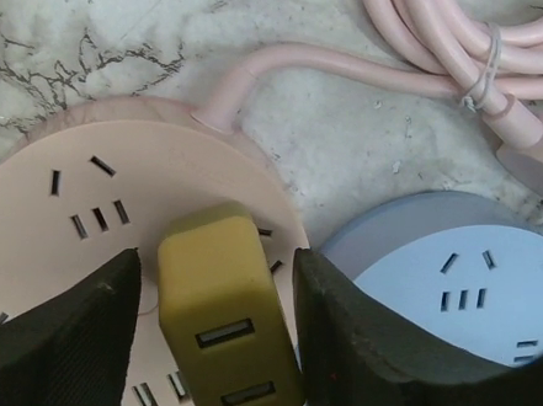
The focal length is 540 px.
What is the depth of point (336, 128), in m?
0.18
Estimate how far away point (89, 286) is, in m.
0.11
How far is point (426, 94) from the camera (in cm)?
16.9
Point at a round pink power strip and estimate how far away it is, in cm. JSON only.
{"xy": [42, 230], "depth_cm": 14.8}
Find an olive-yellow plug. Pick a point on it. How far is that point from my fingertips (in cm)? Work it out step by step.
Where the fingertips would meet: pixel (216, 260), depth: about 14.9 cm
Olive-yellow plug: pixel (227, 316), depth: about 11.9 cm
Ahead = object depth - fingertip depth = 11.9 - 14.9 = -3.0 cm
Right of the fingertips: about 0.4 cm
Down from the fingertips: about 0.9 cm
Distance = sqrt(ahead^2 + right^2 + down^2) = sqrt((-3.0)^2 + 0.4^2 + 0.9^2) = 3.2 cm
